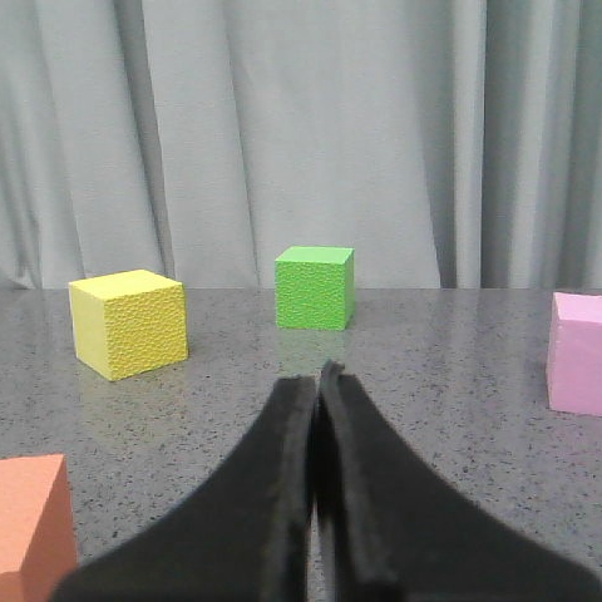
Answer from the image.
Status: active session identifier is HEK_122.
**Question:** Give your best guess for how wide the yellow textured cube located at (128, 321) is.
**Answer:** around 8.5cm

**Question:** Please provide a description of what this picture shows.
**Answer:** The picture shows yellow, green, pink and orange blocks spread out before a dark gripper, with pale grey drapery in the background.

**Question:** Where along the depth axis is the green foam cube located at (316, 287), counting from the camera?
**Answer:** around 51.8cm

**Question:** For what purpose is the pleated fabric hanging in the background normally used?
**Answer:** It is normally used to cover a window or to screen off an area.

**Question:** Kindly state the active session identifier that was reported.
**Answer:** HEK_122

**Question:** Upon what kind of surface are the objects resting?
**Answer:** The objects are resting on a flat, grey, speckled surface.

